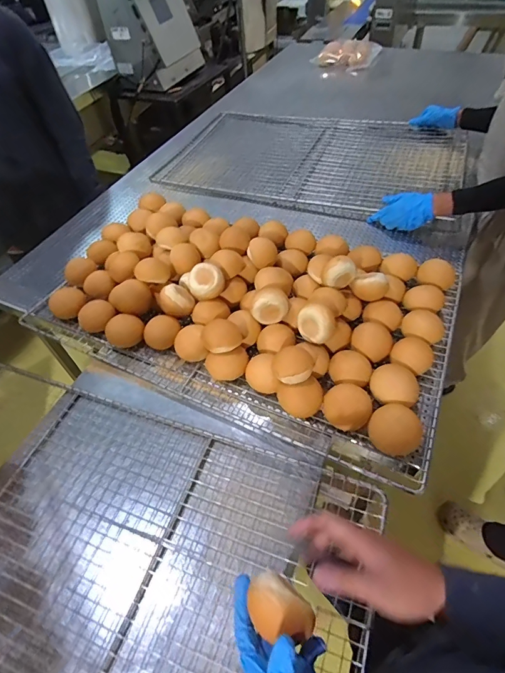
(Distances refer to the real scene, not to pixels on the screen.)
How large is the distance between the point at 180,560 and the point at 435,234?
92.3 cm

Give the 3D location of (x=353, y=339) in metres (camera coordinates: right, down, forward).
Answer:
(0.194, 0.005, 0.749)

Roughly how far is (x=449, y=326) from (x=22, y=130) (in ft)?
4.120

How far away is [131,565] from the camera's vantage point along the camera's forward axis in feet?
1.851

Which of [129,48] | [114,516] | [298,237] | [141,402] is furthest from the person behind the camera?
[129,48]

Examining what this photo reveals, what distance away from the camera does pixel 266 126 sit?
4.766 ft

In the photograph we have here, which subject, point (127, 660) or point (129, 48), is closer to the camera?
point (127, 660)

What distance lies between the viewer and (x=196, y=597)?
53.7 cm

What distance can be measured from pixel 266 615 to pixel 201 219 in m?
0.900

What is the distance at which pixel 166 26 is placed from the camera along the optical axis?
1.631 meters

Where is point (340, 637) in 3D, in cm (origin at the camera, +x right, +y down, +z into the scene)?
(10.9, 37.0, 48.7)

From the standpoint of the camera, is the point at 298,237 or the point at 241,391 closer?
the point at 241,391

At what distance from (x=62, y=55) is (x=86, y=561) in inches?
89.83

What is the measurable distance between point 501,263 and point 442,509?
807 mm

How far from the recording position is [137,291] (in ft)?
2.620

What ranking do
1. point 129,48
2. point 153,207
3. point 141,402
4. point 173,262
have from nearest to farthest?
point 141,402 < point 173,262 < point 153,207 < point 129,48

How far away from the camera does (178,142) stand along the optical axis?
4.514 ft

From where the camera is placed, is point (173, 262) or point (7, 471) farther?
point (173, 262)

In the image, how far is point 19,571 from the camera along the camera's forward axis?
56.8 centimetres

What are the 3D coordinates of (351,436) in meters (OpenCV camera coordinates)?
(0.167, 0.169, 0.662)

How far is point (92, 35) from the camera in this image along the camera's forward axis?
2060 mm

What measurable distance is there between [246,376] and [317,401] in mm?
140

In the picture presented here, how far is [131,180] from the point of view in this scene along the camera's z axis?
4.099 feet
